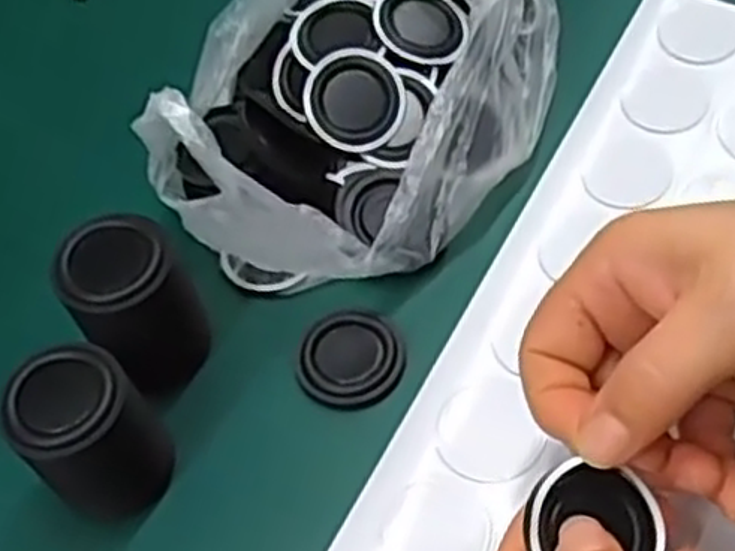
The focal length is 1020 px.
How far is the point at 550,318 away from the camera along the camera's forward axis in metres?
0.293

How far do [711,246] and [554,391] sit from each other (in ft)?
0.195

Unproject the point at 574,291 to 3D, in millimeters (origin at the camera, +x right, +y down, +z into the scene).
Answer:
(60, 5, 289)

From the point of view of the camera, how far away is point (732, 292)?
0.254 metres

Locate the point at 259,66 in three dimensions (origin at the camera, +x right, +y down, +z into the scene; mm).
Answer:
(-43, -85, 443)

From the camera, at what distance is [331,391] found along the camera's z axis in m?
0.363

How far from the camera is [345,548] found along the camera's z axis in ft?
1.084

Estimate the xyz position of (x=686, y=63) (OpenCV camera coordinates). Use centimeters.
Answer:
(13.4, -8.8, 42.8)

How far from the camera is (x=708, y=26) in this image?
0.437 meters

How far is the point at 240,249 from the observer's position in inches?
14.32

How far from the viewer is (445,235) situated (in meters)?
0.385

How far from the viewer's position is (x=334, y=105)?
41.0 cm

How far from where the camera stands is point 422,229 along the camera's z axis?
1.238 feet

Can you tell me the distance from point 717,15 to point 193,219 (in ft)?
0.789

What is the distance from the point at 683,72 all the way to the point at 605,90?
0.115 ft
